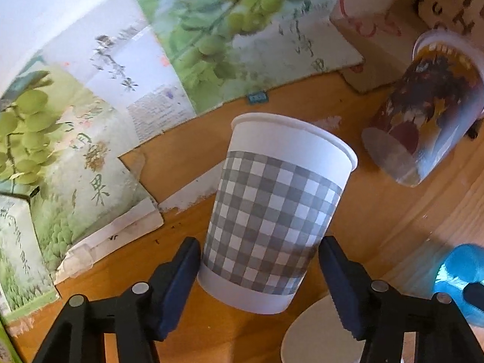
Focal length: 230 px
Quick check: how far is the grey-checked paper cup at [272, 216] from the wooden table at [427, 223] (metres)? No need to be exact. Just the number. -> 0.16
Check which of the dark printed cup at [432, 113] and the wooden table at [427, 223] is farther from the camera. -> wooden table
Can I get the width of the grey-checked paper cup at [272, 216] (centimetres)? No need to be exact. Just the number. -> 5
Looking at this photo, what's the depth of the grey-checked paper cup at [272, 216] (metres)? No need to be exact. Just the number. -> 0.09
